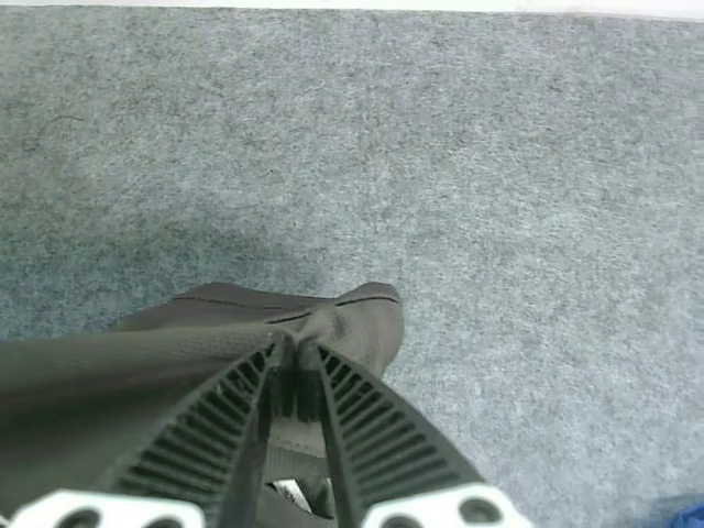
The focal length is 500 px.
**Which object has the greater depth, the spot at x=206, y=261 or the spot at x=352, y=441? Format: JSON**
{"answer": "spot at x=206, y=261"}

**please estimate depth for the spot at x=250, y=216
(Unit: m) A rough figure will do. Format: JSON**
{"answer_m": 0.29}

**So how far away from us is the spot at x=695, y=321 in this picture (m)? A rough figure will do. Format: JSON**
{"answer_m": 0.30}

**So how far is the spot at x=40, y=73 from the spot at x=695, y=321 (m)? A rough figure will do. Format: JSON**
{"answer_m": 0.42}

**What's the range from the camera to the spot at x=194, y=232 (m)? A rough figure will do. Format: JSON**
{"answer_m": 0.29}

**how far away is the spot at x=284, y=211 from the spot at x=250, y=216
(Unit: m) A rough figure will do. Format: JSON**
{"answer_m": 0.02}

